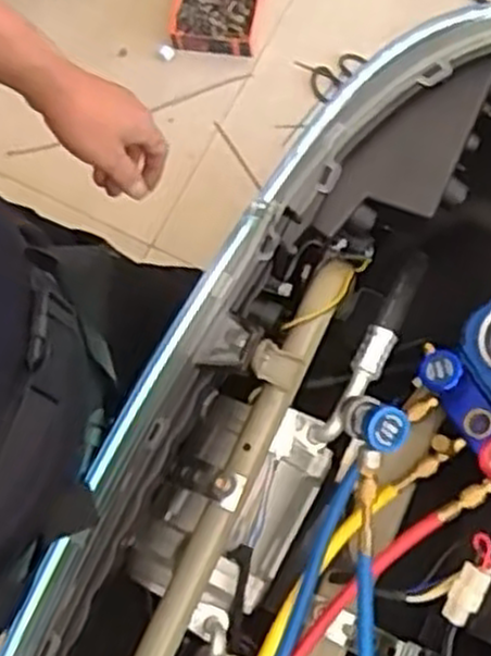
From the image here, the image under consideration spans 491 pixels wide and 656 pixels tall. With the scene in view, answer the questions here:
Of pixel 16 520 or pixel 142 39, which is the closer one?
pixel 16 520

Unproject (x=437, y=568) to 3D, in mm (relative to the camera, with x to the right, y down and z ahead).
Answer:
(146, 182, 634)

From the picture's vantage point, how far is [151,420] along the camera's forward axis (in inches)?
24.00

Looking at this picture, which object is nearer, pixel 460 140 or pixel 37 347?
pixel 37 347

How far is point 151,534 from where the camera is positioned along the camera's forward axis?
0.662 m

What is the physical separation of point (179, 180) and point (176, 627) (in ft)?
3.553

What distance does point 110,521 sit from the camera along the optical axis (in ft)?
1.973

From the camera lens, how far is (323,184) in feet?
2.087

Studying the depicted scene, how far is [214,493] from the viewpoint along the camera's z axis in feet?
1.948

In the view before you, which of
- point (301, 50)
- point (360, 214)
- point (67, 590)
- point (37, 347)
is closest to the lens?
point (37, 347)

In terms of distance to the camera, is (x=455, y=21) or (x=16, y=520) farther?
(x=455, y=21)

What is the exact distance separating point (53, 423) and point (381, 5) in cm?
139.2

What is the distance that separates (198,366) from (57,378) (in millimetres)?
178

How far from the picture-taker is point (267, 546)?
0.667 metres

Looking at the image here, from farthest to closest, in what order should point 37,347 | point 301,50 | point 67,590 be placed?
1. point 301,50
2. point 67,590
3. point 37,347

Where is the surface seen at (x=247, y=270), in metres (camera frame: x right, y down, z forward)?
(0.002, -0.043, 0.629)

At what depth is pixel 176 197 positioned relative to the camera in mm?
1551

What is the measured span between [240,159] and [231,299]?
3.256 feet

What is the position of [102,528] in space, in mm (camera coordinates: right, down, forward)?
(-100, 141, 601)

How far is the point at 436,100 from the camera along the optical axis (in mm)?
668

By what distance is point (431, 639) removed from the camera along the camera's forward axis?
687 millimetres

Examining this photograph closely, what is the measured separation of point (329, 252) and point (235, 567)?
9.99 inches

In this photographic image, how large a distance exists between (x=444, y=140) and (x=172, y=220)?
0.916 meters
